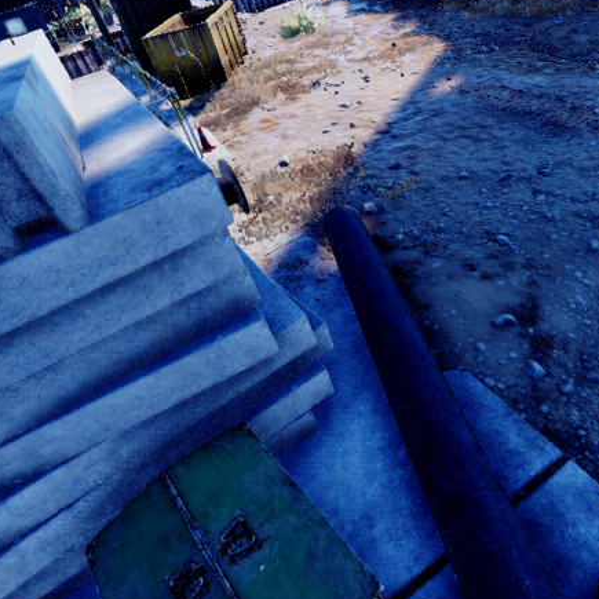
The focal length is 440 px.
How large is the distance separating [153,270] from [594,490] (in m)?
3.08

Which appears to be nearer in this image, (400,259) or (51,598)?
(51,598)

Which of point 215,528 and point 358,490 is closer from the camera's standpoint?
point 215,528

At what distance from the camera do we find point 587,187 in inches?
197

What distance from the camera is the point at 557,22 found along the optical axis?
10156 millimetres

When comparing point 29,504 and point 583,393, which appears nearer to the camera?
point 29,504

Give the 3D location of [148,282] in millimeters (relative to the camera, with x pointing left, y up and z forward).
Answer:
(770, 90, 2372)

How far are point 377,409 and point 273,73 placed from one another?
11389mm

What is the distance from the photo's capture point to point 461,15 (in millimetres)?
12587

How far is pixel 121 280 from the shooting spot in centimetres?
231

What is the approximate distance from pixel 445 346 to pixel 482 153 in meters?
3.88

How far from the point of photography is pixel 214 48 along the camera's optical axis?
39.1 feet

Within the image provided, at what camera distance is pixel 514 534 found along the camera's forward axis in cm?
237

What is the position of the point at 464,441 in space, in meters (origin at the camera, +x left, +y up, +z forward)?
(-1.09, -0.93, 2.82)

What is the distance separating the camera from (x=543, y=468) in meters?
2.97

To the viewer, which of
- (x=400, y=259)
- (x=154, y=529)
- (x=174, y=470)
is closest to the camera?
(x=154, y=529)

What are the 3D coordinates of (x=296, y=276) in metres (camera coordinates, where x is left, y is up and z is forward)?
(0.01, 0.29, 5.38)

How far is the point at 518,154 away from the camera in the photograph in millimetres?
6089

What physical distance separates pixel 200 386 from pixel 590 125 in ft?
21.5

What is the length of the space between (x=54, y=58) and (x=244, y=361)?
380 centimetres

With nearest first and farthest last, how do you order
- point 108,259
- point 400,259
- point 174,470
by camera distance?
point 108,259 < point 174,470 < point 400,259

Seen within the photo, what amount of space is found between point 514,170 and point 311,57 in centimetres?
1020

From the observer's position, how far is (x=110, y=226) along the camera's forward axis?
2116 mm
